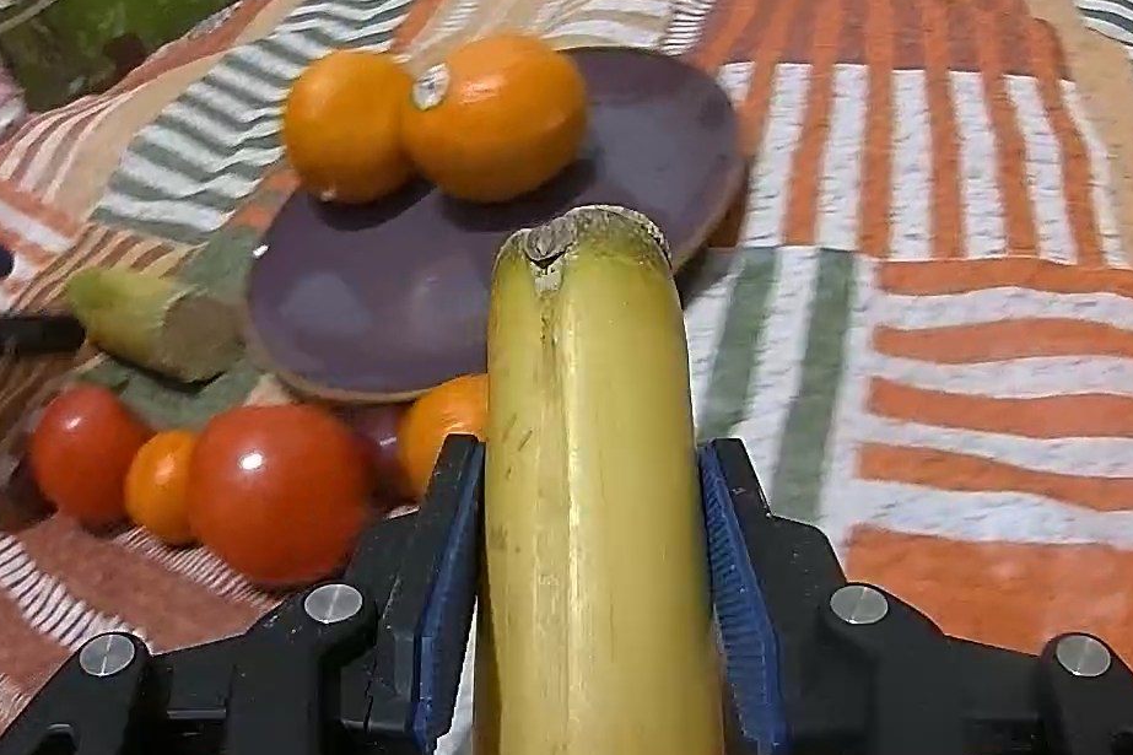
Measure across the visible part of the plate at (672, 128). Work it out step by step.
Actual size ~ 18.7 cm
Edge pixels: (251, 348), (733, 107)
Apparent size = sqrt((733 - 251)**2 + (348 - 107)**2) = 539 px
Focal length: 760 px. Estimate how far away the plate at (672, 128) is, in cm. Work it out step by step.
Distance from the camera = focal length * actual size / apparent size = 760 * 18.7 / 539 = 26.4 cm
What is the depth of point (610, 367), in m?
0.111
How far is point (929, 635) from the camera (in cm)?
7.0
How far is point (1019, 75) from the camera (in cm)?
26.5
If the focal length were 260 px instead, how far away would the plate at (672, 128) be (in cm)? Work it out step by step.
Distance from the camera = focal length * actual size / apparent size = 260 * 18.7 / 539 = 9.0 cm
